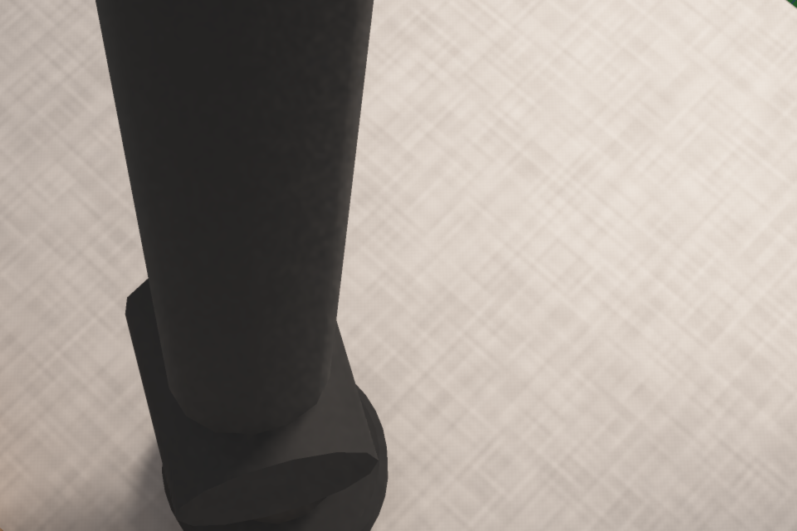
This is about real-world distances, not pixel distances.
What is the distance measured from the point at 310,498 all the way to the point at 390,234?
0.230m

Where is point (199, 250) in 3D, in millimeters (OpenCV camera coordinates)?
(-59, -5, 473)

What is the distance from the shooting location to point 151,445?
0.870 m

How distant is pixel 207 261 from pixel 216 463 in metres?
0.191

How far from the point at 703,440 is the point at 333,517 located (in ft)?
0.683

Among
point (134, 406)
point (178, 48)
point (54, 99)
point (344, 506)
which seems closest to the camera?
point (178, 48)

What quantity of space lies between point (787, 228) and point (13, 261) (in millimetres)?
442

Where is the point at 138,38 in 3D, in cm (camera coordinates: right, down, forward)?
(-6.0, -5.3, 37.0)

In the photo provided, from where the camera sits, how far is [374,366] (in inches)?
34.83

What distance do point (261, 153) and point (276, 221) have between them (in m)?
0.047

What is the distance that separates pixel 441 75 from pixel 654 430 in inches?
9.66

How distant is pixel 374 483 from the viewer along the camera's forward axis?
2.710 ft

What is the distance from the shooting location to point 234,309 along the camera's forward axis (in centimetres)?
51.7

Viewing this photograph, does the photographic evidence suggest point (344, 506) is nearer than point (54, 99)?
Yes

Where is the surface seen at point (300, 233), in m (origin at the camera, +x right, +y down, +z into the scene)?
(-0.029, -0.009, 0.471)

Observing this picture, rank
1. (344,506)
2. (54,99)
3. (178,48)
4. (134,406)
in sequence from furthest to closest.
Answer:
(54,99) → (134,406) → (344,506) → (178,48)

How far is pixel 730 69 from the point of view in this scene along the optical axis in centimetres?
94.7

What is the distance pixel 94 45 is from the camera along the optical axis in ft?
3.137

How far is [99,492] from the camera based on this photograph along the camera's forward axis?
0.861 m

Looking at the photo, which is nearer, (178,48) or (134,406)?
(178,48)

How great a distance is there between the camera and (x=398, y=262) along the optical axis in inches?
35.67

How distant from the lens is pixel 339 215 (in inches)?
19.50
